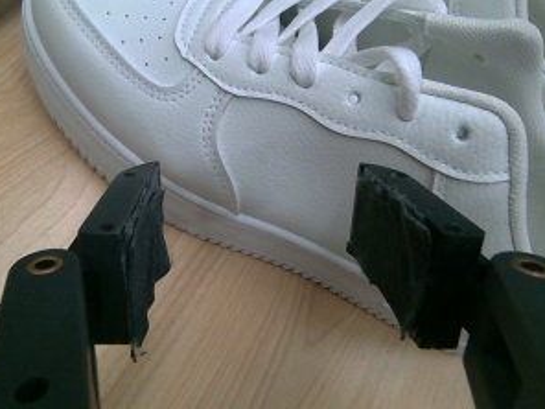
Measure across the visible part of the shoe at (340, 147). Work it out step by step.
Physical size ≈ 17.1 cm
Opposite edges: (55, 117), (527, 168)
Size in pixels = √((527 − 55)² + (168 − 117)²) = 475 px
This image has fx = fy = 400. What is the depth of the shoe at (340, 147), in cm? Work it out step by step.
Depth = focal length × physical size / size in pixels = 400 × 17.1 / 475 = 14.4 cm
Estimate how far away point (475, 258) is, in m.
0.071
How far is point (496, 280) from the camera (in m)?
0.066
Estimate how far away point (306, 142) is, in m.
0.135
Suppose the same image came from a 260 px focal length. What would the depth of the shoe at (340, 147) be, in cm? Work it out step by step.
Depth = focal length × physical size / size in pixels = 260 × 17.1 / 475 = 9.4 cm
